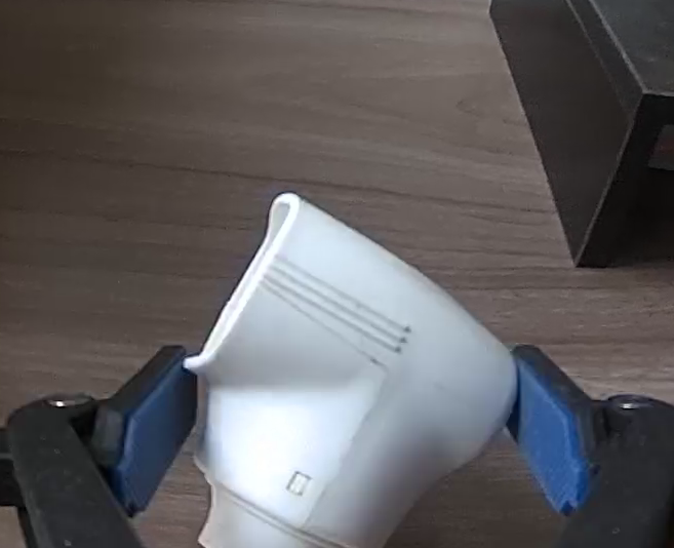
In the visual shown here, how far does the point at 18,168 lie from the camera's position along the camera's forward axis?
27.2cm

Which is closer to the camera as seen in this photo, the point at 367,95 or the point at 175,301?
the point at 175,301

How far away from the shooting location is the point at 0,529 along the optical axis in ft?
0.587

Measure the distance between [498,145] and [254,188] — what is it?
105 mm

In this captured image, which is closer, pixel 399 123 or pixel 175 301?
pixel 175 301

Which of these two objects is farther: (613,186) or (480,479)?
(613,186)

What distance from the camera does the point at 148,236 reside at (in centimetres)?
25.7

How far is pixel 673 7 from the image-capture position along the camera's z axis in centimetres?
25.7

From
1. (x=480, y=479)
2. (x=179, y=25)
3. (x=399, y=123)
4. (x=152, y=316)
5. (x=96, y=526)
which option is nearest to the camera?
(x=96, y=526)

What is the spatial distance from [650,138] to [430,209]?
87mm

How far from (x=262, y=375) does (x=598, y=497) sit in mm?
62

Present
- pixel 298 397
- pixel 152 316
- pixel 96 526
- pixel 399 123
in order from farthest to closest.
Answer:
pixel 399 123 → pixel 152 316 → pixel 298 397 → pixel 96 526

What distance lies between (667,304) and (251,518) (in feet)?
0.609

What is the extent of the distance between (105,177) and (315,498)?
0.605 ft

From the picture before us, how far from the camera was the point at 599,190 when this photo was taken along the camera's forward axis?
0.247 m

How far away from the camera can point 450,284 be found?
0.256m

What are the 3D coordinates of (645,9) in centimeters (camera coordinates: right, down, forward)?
(11.3, -9.5, 25.2)

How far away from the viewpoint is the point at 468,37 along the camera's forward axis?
37.3cm

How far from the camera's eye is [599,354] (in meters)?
0.240

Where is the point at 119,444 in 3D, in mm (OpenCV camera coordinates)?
(-31, 25, 104)

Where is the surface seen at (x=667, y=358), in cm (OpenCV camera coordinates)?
(11.1, 3.1, 24.2)

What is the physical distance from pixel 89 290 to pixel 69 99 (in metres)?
0.109

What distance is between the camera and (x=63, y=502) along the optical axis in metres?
0.078
